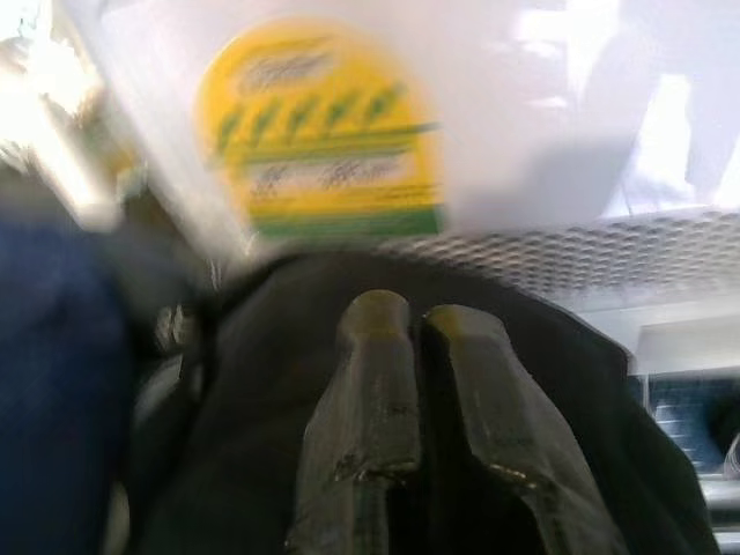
Query: 4.1 inches wide hole, the round yellow-and-green sticker pass or not
Result: yes
Query: i need the depth for the round yellow-and-green sticker
(in inches) Leave out the unit.
Result: 5.5
Query: Tell me how far it is between the white front-loading dryer and the round yellow-and-green sticker. (in inches) Leave out the unit.
Result: 2.6
